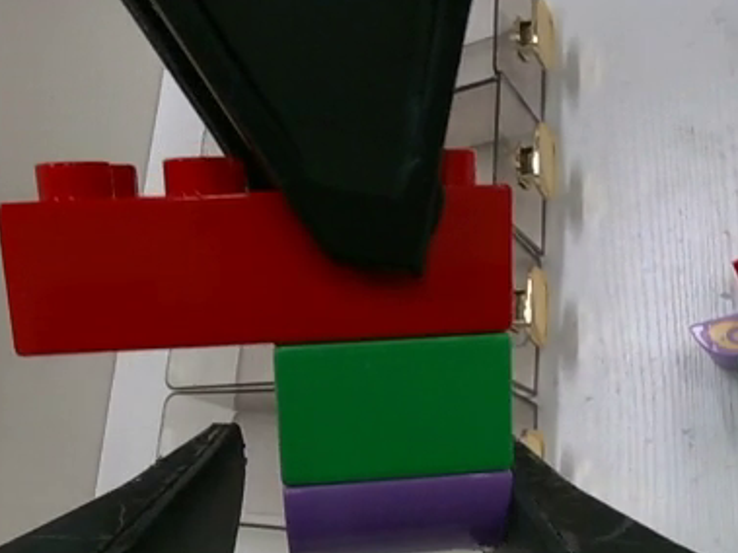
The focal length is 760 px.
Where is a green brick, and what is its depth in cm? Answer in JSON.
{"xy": [392, 407], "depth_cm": 10.3}
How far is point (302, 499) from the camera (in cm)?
10.6
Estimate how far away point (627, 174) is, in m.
0.409
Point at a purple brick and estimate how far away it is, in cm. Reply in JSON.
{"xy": [396, 515], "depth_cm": 10.8}
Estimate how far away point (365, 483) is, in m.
0.106
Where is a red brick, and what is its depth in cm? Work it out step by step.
Position in the image: (250, 271)
Endpoints: (7, 279), (511, 258)
Apparent size = √((511 − 7)² + (279 − 258)²) = 504 px
Physical size ≈ 6.4 cm
Distance from the camera = focal length × physical size ÷ apparent size = 760 × 6.4 ÷ 504 = 9.7 cm
